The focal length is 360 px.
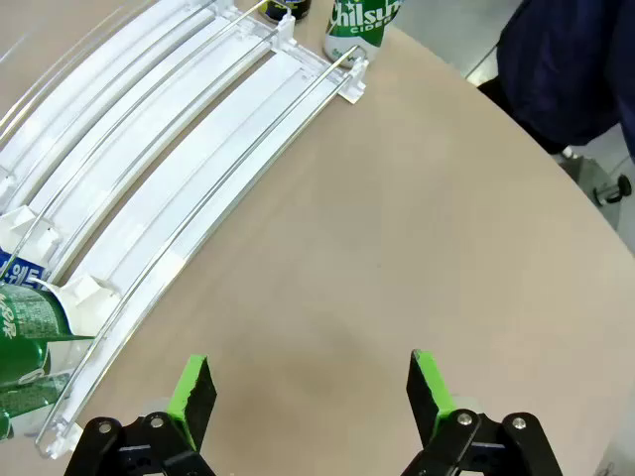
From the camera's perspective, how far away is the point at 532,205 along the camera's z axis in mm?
308

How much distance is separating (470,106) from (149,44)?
0.314 metres

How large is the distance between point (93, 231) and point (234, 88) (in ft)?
0.523

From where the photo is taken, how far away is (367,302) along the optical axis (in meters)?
0.262

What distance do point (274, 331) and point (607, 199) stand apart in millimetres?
1182

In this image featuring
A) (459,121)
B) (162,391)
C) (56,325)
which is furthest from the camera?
(459,121)

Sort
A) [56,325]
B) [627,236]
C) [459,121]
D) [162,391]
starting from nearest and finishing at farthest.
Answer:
[56,325], [162,391], [459,121], [627,236]

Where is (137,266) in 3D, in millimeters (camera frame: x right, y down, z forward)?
(-128, 13, 233)

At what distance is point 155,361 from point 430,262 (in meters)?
0.220

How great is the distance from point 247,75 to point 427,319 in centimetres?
24.7

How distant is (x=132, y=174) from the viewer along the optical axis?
0.800 feet

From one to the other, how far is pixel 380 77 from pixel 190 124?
174mm

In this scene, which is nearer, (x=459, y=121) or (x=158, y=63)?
(x=158, y=63)

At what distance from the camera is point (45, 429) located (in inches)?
6.46

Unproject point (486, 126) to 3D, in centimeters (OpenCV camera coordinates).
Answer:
(16.6, -11.9, 31.6)

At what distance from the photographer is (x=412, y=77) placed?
1.022 feet

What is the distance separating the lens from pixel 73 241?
22.5cm

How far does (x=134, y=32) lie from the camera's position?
269mm

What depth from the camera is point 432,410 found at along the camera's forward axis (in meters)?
0.117

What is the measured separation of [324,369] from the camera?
0.248 m

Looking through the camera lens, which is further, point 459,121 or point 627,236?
point 627,236

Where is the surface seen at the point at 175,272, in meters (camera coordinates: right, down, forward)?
(-0.100, 0.017, 0.237)

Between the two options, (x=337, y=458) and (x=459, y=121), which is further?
(x=459, y=121)
